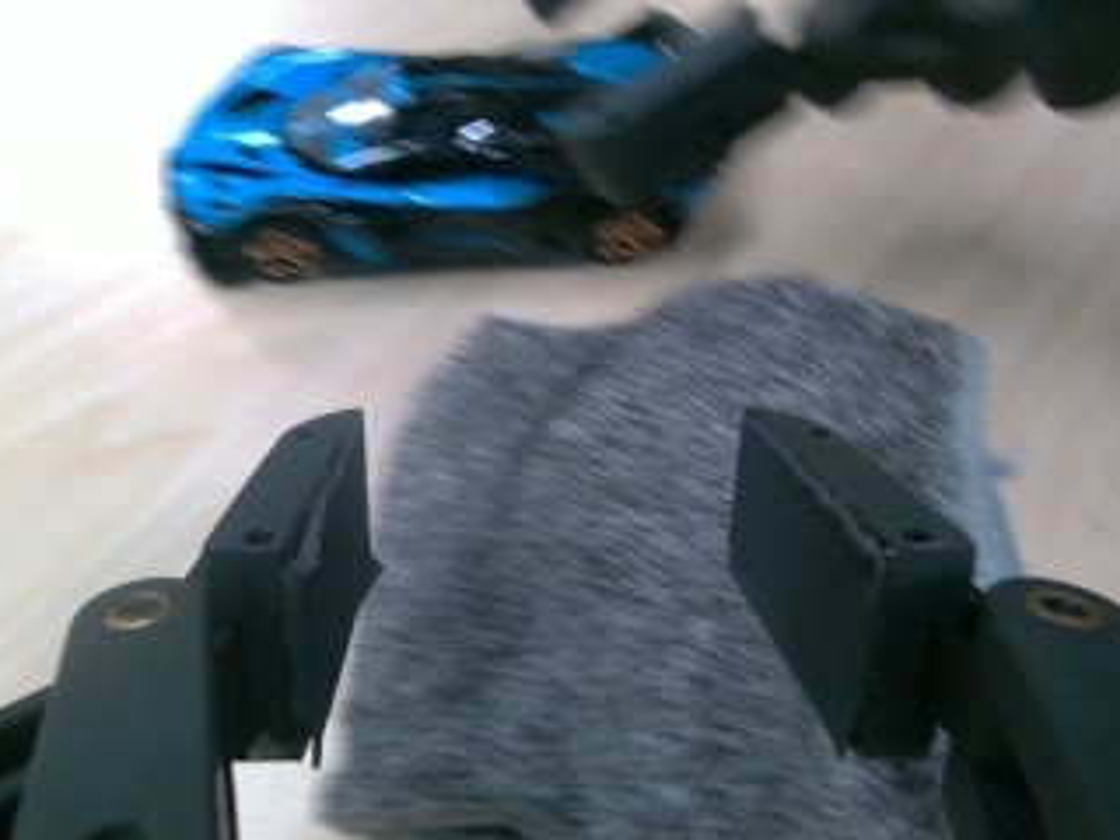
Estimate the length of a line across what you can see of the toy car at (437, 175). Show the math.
Actual size ~ 5.5 cm
Edges: (428, 56), (445, 265)
Size in the image = sqrt((445 - 428)**2 + (265 - 56)**2) = 210 px
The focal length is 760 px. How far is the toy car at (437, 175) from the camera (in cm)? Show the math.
Depth = focal length * actual size / size in the image = 760 * 5.5 / 210 = 19.9 cm
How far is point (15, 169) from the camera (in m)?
0.22
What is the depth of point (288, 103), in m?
0.20
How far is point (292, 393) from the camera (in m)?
0.18
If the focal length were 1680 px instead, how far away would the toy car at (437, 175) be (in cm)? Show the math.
Depth = focal length * actual size / size in the image = 1680 * 5.5 / 210 = 44.0 cm
